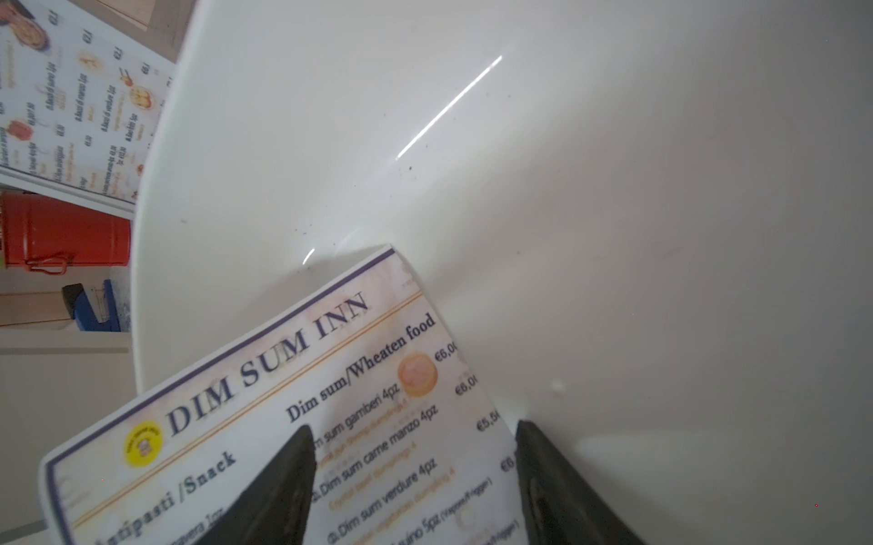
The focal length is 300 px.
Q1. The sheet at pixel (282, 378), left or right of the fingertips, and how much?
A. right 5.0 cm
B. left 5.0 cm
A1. B

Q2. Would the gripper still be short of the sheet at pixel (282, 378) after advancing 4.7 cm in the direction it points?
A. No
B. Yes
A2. A

